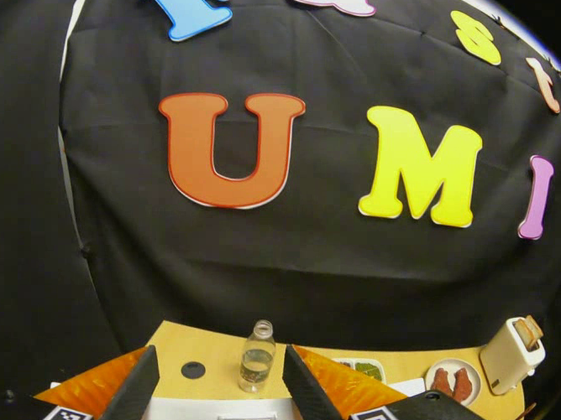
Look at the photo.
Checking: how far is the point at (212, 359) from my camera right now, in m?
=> 0.493 m
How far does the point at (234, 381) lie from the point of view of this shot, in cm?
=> 44.3 cm
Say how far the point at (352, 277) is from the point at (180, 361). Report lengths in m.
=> 0.473 m
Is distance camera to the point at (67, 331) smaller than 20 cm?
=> No
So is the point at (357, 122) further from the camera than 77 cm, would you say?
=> No
